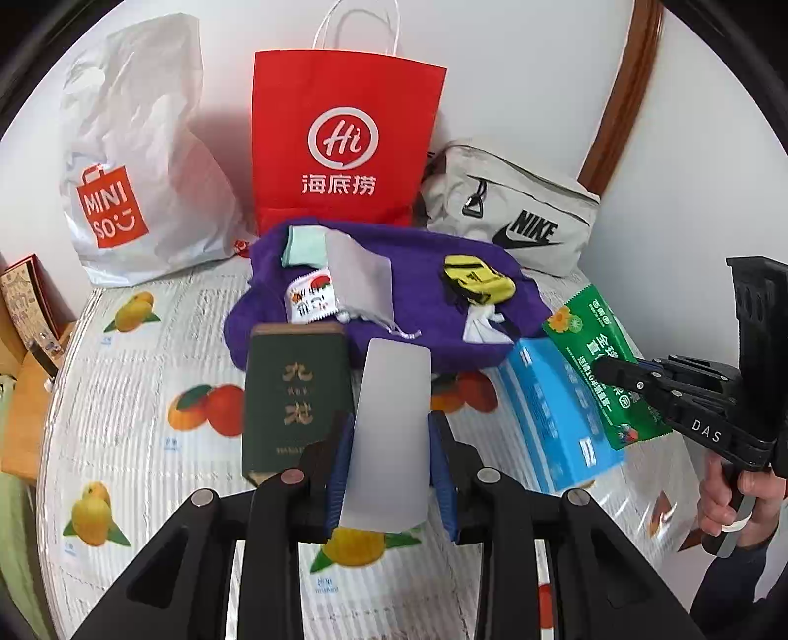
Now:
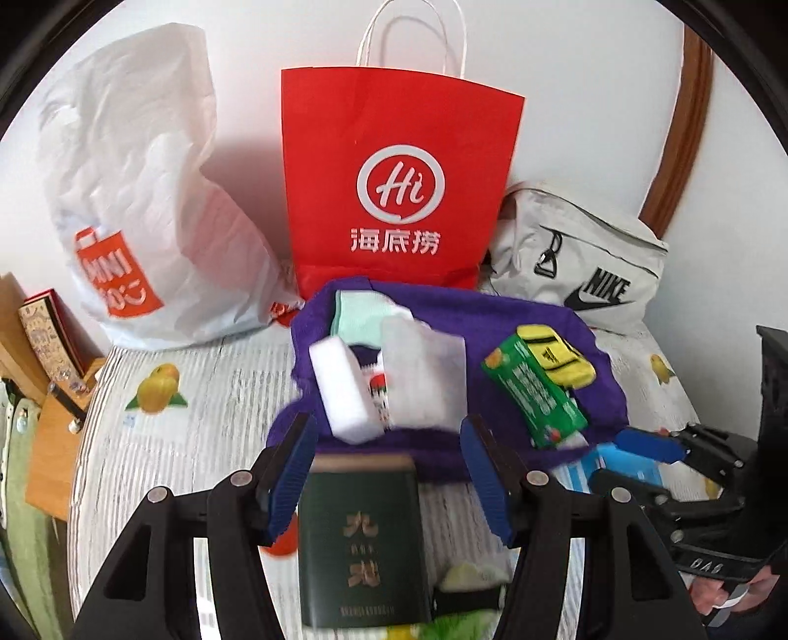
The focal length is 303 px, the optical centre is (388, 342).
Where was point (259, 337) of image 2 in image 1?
[223, 267]
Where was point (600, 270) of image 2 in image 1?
[525, 212]
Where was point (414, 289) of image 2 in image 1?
[356, 225]
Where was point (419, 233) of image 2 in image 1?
[358, 177]
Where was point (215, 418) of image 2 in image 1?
[183, 327]
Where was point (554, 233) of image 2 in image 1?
[480, 180]
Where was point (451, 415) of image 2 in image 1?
[380, 309]
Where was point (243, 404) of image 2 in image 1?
[207, 315]
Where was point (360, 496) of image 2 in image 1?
[298, 350]
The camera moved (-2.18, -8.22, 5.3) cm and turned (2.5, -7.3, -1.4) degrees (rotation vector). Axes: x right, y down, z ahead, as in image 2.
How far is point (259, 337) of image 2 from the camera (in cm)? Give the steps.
Same point in image 1: (223, 267)
Lens distortion: too large to triangulate
Depth by eye ≈ 32.1 cm
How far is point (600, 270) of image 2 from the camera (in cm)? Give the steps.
Same point in image 1: (525, 212)
Lens distortion: too large to triangulate
Depth by eye ≈ 33.9 cm
